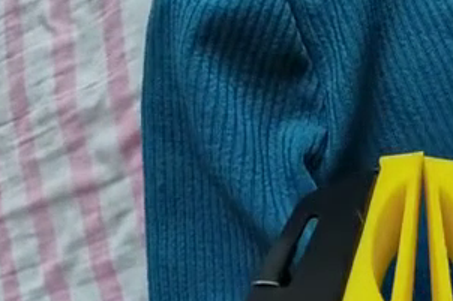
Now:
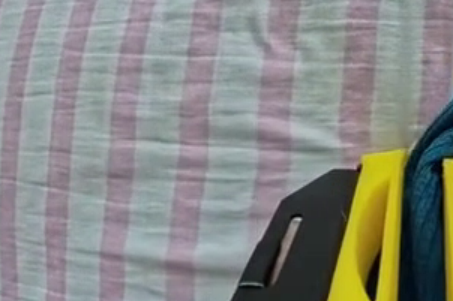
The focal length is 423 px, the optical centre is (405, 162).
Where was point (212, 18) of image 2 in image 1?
[16, 27]
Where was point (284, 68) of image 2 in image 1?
[65, 38]
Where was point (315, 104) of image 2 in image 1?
[91, 54]
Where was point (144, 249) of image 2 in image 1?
[14, 204]
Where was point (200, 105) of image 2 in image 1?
[20, 88]
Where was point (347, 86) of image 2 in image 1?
[108, 32]
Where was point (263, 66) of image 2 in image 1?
[52, 42]
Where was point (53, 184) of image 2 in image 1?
out of view
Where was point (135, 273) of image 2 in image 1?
[13, 225]
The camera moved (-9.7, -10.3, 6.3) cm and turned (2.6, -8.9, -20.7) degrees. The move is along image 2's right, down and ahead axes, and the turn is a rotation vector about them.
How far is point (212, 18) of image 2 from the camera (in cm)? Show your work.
Same point in image 1: (16, 27)
Lens distortion: too large to triangulate
Depth ≈ 21.6 cm
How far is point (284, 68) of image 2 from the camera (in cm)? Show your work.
Same point in image 1: (65, 38)
Lens distortion: too large to triangulate
Depth ≈ 21.7 cm
